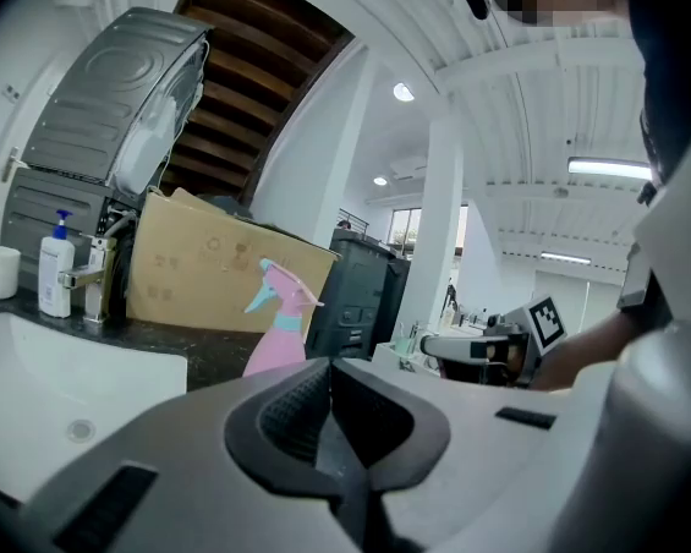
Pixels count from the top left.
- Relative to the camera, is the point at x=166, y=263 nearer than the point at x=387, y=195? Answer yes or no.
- Yes
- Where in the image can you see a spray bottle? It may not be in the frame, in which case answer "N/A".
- x=278, y=324
